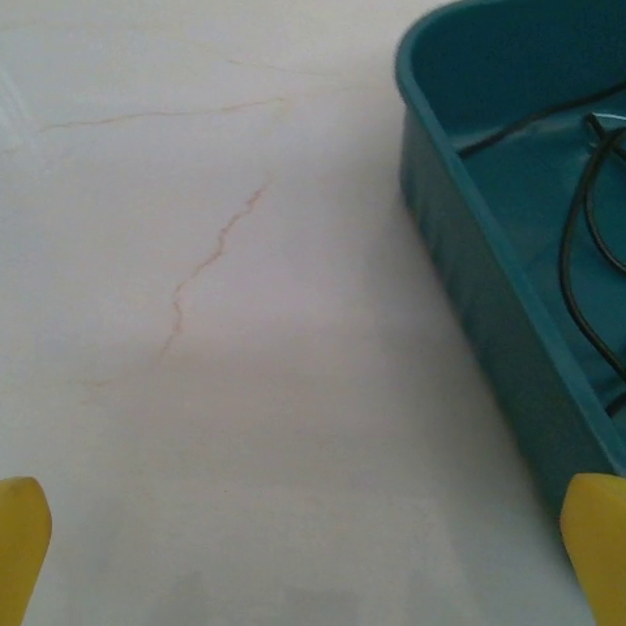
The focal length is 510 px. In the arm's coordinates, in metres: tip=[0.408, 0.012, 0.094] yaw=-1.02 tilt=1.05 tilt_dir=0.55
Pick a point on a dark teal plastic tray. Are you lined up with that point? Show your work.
Dark teal plastic tray: pixel (481, 64)
Spot straight below the gripper: (303, 565)
Gap right in the picture ≈ 0.077 m
Gap up in the picture ≈ 0.187 m
Picture right, in the arm's axes = (cos(yaw), sin(yaw)) = (cos(-1.02), sin(-1.02)) = (0.523, -0.852)
Picture up, in the arm's axes = (-sin(yaw), cos(yaw)) = (0.852, 0.523)
Move = gap right × picture right + gap up × picture up = 0.077 × (0.523, -0.852) + 0.187 × (0.852, 0.523) = (0.200, 0.032) m
Target = tip + move = (0.408, 0.012) + (0.200, 0.032) = (0.608, 0.044) m
Length of the move = √(0.200² + 0.032²) = 0.203 m
Lined up (within 0.02 m)? 0.203 ≥ 0.02, so no
